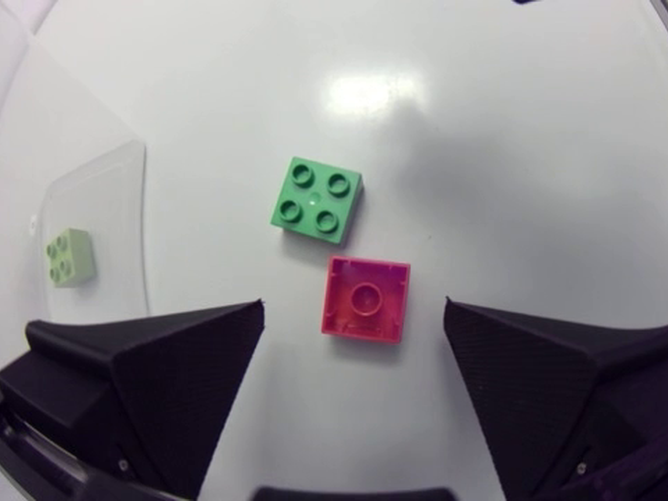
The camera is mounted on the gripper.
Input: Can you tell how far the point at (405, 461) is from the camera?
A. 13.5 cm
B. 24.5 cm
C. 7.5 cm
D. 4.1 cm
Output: A
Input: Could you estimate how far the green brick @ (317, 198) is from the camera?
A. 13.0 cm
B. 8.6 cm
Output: A
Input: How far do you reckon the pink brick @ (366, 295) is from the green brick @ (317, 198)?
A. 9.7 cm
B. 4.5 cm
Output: B
